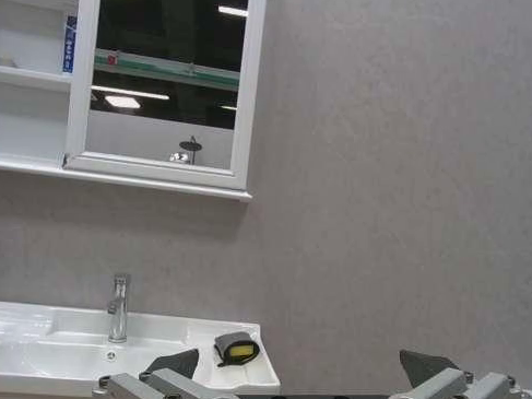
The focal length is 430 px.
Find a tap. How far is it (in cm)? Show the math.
Pixel: (117, 308)
Opposite edges: (115, 342), (120, 274)
Size in the image = √((120 − 115)² + (342 − 274)²) = 68 px
True size ≈ 19.7 cm
Depth = focal length × true size ÷ size in the image = 430 × 19.7 ÷ 68 = 124.6 cm
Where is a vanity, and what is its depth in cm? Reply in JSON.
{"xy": [125, 90], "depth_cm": 114.6}
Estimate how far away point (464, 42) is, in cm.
134.3
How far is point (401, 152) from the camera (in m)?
1.346
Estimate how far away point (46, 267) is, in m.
1.233
